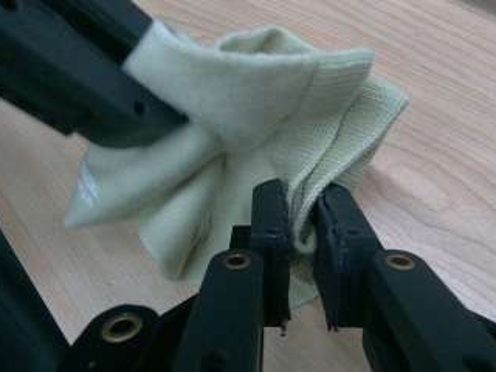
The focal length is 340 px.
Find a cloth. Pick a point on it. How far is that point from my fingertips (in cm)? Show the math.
Where the fingertips would meet: pixel (295, 205), depth ≈ 11.2 cm
Cloth: pixel (287, 104), depth ≈ 7.7 cm
Ahead = object depth - fingertip depth = 7.7 - 11.2 = -3.5 cm
Right of the fingertips ≈ -0.5 cm
Down from the fingertips ≈ -2.5 cm
Total distance = √(ahead² + right² + down²) = √((-3.5)² + (-0.5)² + (-2.5)²) = 4.3 cm
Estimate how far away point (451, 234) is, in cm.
11.4
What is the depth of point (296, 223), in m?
0.088
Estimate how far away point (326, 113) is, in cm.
8.4
